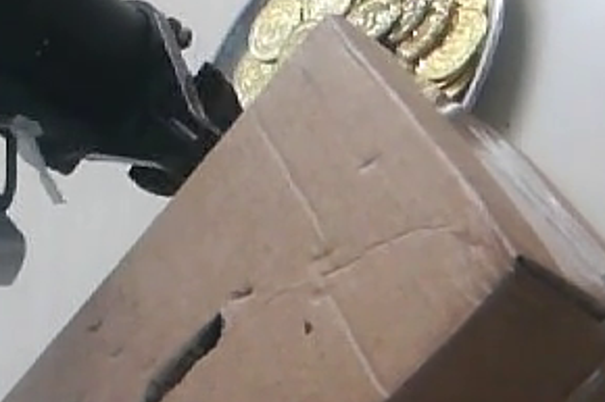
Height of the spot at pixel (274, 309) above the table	0.105 m
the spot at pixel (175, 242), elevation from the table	0.106 m
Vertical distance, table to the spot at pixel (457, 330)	0.105 m
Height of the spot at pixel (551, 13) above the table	0.000 m
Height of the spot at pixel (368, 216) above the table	0.105 m
